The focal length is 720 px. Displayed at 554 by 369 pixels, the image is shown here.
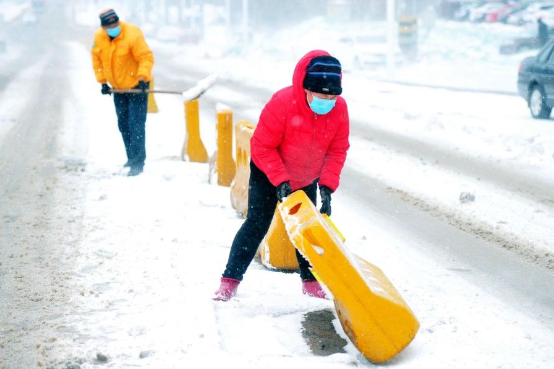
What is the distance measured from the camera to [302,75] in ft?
13.0

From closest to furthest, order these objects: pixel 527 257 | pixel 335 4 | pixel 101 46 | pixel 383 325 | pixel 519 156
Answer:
pixel 383 325 < pixel 527 257 < pixel 101 46 < pixel 519 156 < pixel 335 4

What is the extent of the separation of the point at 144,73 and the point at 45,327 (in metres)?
4.32

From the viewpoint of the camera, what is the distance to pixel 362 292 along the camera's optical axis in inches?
145

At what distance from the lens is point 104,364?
3.56 metres

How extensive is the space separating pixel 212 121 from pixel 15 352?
9727 millimetres

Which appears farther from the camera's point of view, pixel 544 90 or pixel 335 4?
pixel 335 4

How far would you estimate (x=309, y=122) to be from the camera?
4.11 m

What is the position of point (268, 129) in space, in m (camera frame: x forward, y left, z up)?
(4.11, 0.05, 0.31)

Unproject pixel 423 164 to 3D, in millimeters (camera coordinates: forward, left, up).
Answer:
(9414, -1910, 261)

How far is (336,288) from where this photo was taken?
370cm

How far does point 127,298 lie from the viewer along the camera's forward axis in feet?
14.8

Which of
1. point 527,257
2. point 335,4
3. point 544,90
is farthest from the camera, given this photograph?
point 335,4

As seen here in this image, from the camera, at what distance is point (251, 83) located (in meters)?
22.0

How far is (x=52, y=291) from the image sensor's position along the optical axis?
4.66 meters

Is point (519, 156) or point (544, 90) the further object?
point (544, 90)

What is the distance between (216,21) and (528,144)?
68383 mm

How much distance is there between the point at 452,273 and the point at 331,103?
1853mm

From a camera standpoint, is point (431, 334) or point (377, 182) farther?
point (377, 182)

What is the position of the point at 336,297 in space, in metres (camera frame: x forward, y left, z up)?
(3.73, -0.31, -0.58)

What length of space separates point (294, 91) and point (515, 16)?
142ft

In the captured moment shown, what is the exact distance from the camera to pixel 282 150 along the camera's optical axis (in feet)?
13.8

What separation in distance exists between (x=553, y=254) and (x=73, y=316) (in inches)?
142
